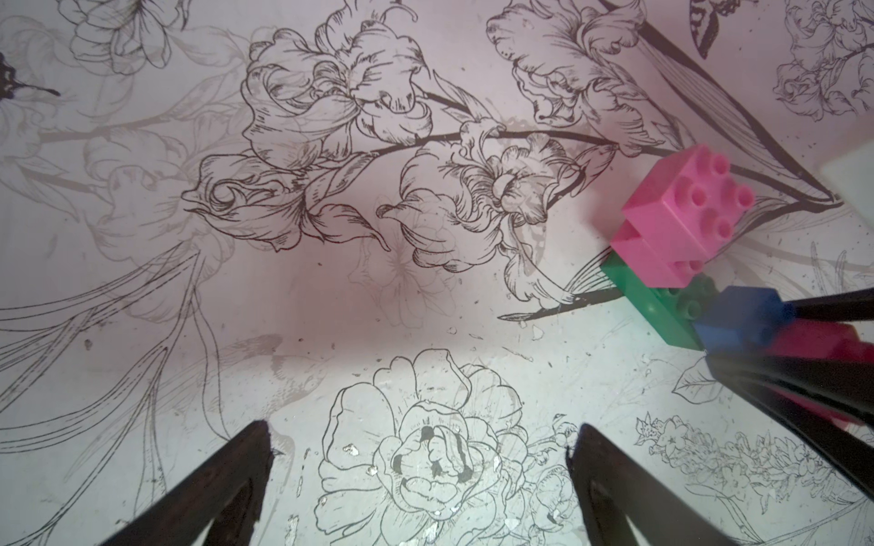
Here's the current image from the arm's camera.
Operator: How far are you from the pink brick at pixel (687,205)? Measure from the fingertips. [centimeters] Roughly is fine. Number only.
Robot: 13
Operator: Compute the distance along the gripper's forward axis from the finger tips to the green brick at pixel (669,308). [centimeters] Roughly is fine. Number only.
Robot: 7
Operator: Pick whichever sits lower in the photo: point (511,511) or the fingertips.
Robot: point (511,511)
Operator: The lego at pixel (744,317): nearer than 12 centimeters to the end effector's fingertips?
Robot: no
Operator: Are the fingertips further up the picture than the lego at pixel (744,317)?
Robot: no
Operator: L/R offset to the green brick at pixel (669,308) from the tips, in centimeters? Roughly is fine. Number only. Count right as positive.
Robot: 13
